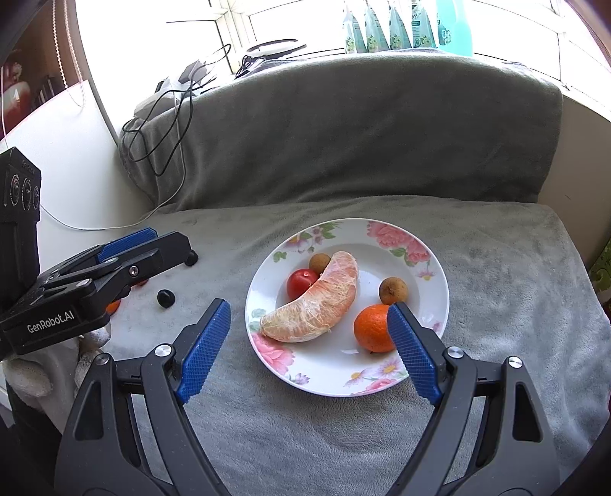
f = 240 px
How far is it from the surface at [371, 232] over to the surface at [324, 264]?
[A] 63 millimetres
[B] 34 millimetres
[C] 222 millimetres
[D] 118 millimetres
A
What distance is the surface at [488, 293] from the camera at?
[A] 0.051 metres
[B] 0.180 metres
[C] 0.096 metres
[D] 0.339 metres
B
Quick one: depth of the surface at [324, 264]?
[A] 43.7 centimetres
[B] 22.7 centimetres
B
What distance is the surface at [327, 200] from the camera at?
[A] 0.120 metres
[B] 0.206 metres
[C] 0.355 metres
C
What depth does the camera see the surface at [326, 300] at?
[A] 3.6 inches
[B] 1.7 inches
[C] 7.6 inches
C
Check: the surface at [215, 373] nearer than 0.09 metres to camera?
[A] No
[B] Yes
A
